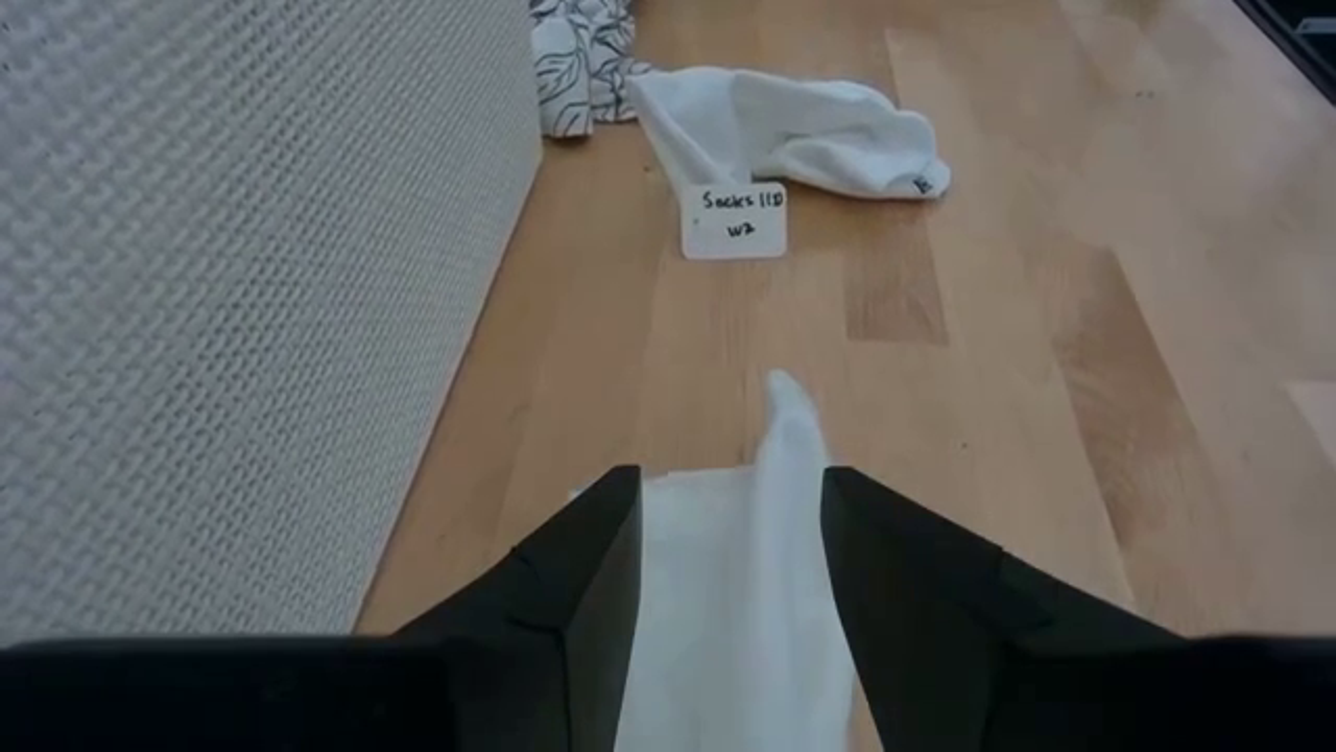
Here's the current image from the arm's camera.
Input: Jaw opening for the paper tag?
Output: 3 cm
Input: Jaw opening for the cloth near [740, 124]?
Output: 4 cm
Input: Compute the real length of the paper tag.
Output: 5 cm
